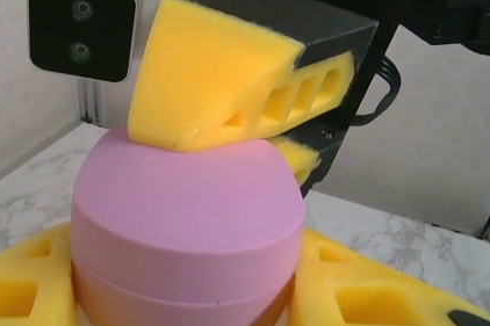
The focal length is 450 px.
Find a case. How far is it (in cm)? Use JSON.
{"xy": [182, 234], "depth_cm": 6.2}
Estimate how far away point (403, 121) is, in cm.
68.0
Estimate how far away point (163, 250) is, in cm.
6.0
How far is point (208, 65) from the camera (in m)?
0.09
